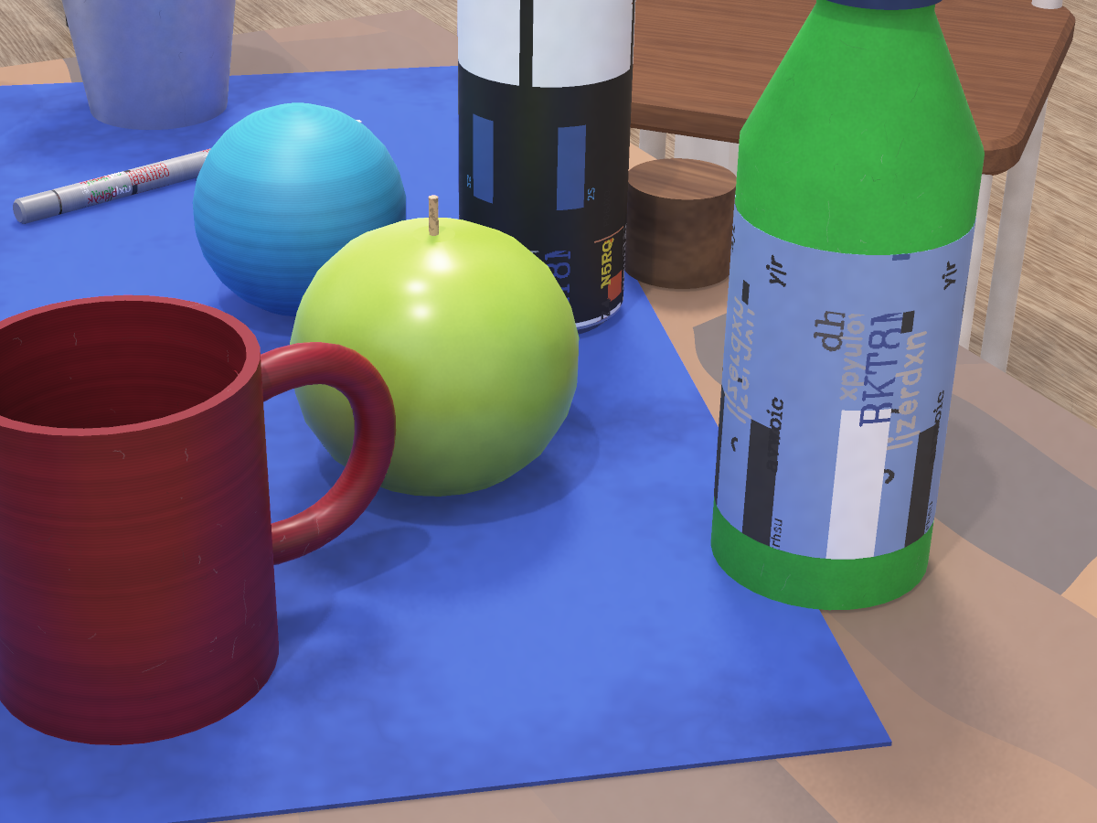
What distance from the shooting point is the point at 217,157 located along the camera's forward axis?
0.568 meters

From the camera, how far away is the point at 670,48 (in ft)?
5.293

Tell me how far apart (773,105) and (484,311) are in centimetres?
9.2

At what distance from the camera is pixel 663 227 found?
2.004 ft

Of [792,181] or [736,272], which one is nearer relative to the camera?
[792,181]

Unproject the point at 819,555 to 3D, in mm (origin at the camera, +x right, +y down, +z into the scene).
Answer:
(66, 35, 451)

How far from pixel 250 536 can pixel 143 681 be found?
3.8 centimetres

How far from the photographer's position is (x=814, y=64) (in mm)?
409

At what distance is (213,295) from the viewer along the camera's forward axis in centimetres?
60.9

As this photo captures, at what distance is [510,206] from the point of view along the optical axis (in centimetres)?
56.2

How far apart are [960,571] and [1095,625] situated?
0.037 metres

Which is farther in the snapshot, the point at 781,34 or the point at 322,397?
the point at 781,34

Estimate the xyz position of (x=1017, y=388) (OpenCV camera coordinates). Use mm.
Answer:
(142, -7, 565)

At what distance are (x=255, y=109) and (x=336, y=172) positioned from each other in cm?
22.1

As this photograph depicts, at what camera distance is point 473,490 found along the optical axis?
1.606 feet

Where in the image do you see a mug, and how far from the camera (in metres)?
(154,510), 0.383 metres

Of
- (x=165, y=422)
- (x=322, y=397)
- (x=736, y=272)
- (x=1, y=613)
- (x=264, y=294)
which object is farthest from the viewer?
(x=264, y=294)

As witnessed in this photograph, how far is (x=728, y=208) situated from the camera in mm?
615
